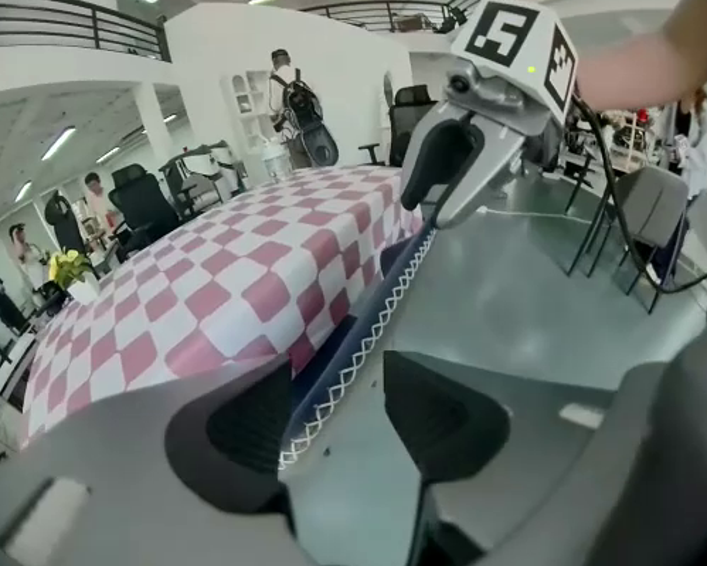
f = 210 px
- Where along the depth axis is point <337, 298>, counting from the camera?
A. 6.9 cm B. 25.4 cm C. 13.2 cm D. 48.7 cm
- D
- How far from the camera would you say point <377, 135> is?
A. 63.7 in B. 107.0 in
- B
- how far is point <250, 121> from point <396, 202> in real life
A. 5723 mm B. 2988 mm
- B
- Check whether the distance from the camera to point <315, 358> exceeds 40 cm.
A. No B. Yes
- B
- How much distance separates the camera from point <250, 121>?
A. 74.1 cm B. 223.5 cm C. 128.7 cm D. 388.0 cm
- B
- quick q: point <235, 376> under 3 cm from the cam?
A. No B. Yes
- A
